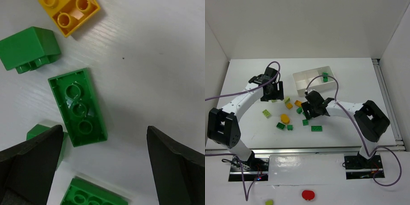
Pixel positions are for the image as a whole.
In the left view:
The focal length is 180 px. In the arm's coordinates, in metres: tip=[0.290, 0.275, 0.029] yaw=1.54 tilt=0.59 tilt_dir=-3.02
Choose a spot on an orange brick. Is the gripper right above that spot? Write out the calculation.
Orange brick: at (69, 13)
Going straight down, the gripper lands at: (104, 127)
Error right in the picture ≈ -0.022 m
Error up in the picture ≈ 0.088 m
Picture right, in the arm's axes = (cos(yaw), sin(yaw)) = (cos(1.54), sin(1.54)) = (0.031, 1.000)
Picture up, in the arm's axes = (-sin(yaw), cos(yaw)) = (-1.000, 0.031)
Move = error right × picture right + error up × picture up = -0.022 × (0.031, 1.000) + 0.088 × (-1.000, 0.031) = (-0.089, -0.019) m
New position = tip + move = (0.290, 0.275) + (-0.089, -0.019) = (0.201, 0.256) m
Distance to move = √((-0.089)² + (-0.019)²) = 0.091 m
Lined up (within 0.02 m)? 0.091 ≥ 0.02, so no
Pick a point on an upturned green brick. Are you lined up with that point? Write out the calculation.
Upturned green brick: at (78, 108)
Going straight down, the gripper lands at: (104, 127)
Error right in the picture ≈ -0.023 m
Error up in the picture ≈ 0.017 m
Picture right, in the arm's axes = (cos(yaw), sin(yaw)) = (cos(1.54), sin(1.54)) = (0.031, 1.000)
Picture up, in the arm's axes = (-sin(yaw), cos(yaw)) = (-1.000, 0.031)
Move = error right × picture right + error up × picture up = -0.023 × (0.031, 1.000) + 0.017 × (-1.000, 0.031) = (-0.018, -0.022) m
New position = tip + move = (0.290, 0.275) + (-0.018, -0.022) = (0.272, 0.253) m
Distance to move = √((-0.018)² + (-0.022)²) = 0.028 m
Lined up (within 0.02 m)? 0.028 ≥ 0.02, so no
